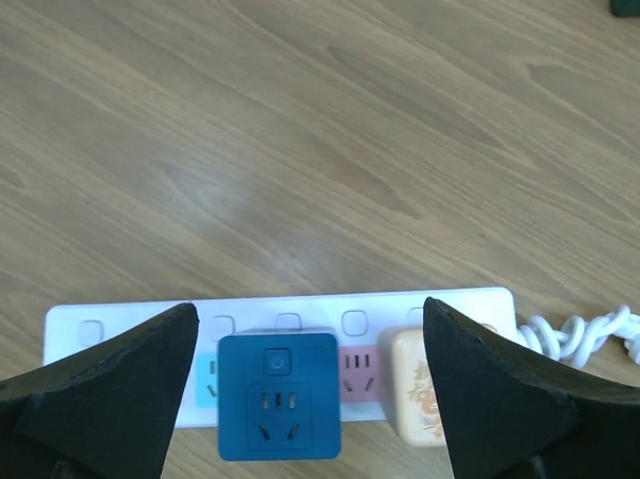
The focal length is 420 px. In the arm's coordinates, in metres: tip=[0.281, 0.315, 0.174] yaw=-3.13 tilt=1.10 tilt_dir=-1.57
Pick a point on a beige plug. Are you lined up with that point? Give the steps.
Beige plug: pixel (417, 385)
Going straight down, the gripper lands at: (315, 329)
Error right in the image ≈ 0.050 m
Error up in the image ≈ -0.031 m
Image right, in the arm's axes = (cos(yaw), sin(yaw)) = (cos(-3.13), sin(-3.13)) = (-1.000, -0.012)
Image up, in the arm's axes = (-sin(yaw), cos(yaw)) = (0.012, -1.000)
Move = error right · image right + error up · image up = 0.050 · (-1.000, -0.012) + (-0.031) · (0.012, -1.000) = (-0.050, 0.030) m
New position = tip + move = (0.281, 0.315) + (-0.050, 0.030) = (0.231, 0.345) m
Length of the move = √((-0.050)² + 0.030²) = 0.058 m
Lined up (within 0.02 m)? 0.058 ≥ 0.02, so no
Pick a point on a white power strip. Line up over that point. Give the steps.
White power strip: pixel (121, 318)
Going straight down, the gripper lands at: (315, 329)
Error right in the image ≈ -0.124 m
Error up in the image ≈ 0.007 m
Image right, in the arm's axes = (cos(yaw), sin(yaw)) = (cos(-3.13), sin(-3.13)) = (-1.000, -0.012)
Image up, in the arm's axes = (-sin(yaw), cos(yaw)) = (0.012, -1.000)
Move = error right · image right + error up · image up = -0.124 · (-1.000, -0.012) + 0.007 · (0.012, -1.000) = (0.124, -0.006) m
New position = tip + move = (0.281, 0.315) + (0.124, -0.006) = (0.405, 0.309) m
Length of the move = √(0.124² + (-0.006)²) = 0.124 m
Already lined up (within 0.02 m)? 0.124 ≥ 0.02, so no
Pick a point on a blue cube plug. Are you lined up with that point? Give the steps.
Blue cube plug: pixel (278, 397)
Going straight down, the gripper lands at: (315, 329)
Error right in the image ≈ -0.016 m
Error up in the image ≈ -0.035 m
Image right, in the arm's axes = (cos(yaw), sin(yaw)) = (cos(-3.13), sin(-3.13)) = (-1.000, -0.012)
Image up, in the arm's axes = (-sin(yaw), cos(yaw)) = (0.012, -1.000)
Move = error right · image right + error up · image up = -0.016 · (-1.000, -0.012) + (-0.035) · (0.012, -1.000) = (0.016, 0.035) m
New position = tip + move = (0.281, 0.315) + (0.016, 0.035) = (0.297, 0.350) m
Length of the move = √(0.016² + 0.035²) = 0.038 m
Lined up (within 0.02 m)? 0.038 ≥ 0.02, so no
